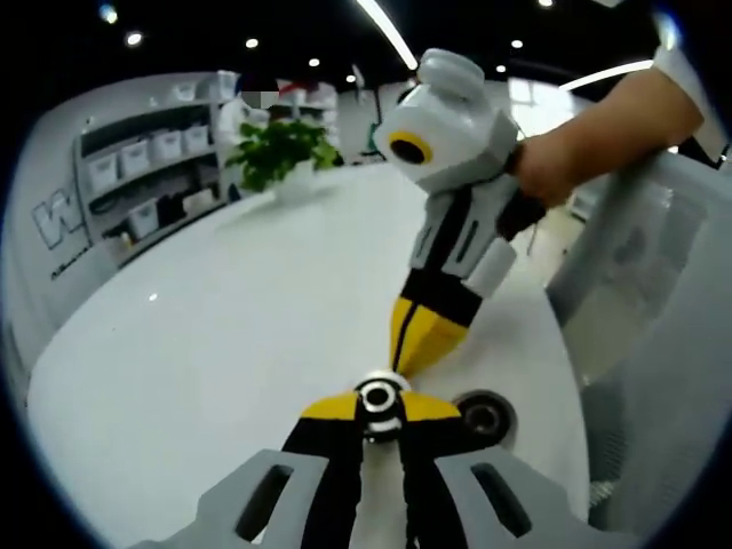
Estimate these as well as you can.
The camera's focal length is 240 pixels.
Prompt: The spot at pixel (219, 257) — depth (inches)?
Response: 15.6in, roughly.

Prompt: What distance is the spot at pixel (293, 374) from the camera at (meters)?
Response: It's about 0.164m away.

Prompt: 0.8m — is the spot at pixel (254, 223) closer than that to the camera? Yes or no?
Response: yes

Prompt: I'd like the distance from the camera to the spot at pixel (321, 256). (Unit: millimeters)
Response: Around 331mm.

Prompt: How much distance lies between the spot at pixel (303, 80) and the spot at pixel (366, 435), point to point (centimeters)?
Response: Around 449.1cm.

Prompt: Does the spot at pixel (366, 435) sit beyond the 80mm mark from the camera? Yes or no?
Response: yes

